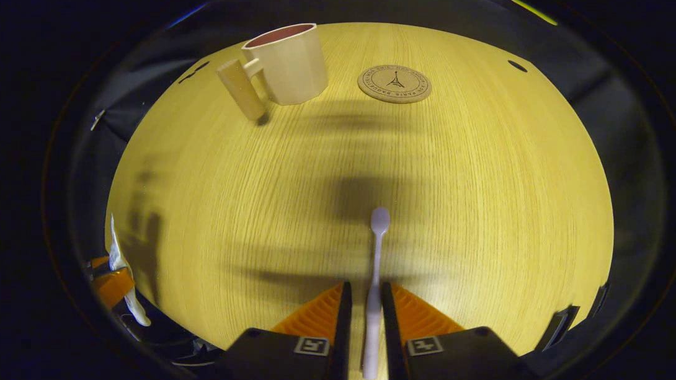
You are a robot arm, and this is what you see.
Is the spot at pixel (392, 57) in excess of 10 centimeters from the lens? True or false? True.
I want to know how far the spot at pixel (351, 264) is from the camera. About 14.2 centimeters.
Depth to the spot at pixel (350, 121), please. About 18.9 centimeters.
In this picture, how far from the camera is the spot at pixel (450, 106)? About 18.4 centimeters.
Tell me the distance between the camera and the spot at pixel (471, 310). About 11.0 centimeters.
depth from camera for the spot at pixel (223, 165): About 19.4 centimeters.
